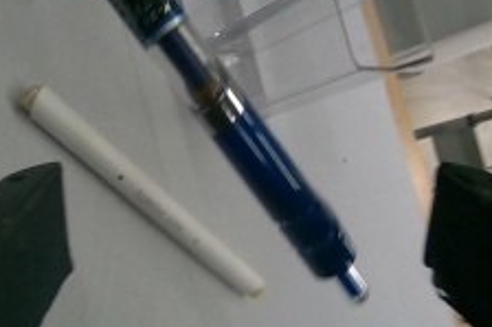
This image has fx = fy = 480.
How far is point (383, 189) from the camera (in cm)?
39.5
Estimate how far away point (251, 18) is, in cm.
23.1
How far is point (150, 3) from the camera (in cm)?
9.4
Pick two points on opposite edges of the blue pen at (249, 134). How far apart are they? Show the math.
True size ≈ 1.1 cm
Edge pixels: (224, 153), (264, 123)
Apparent size = √((264 − 224)² + (153 − 123)²) = 50 px
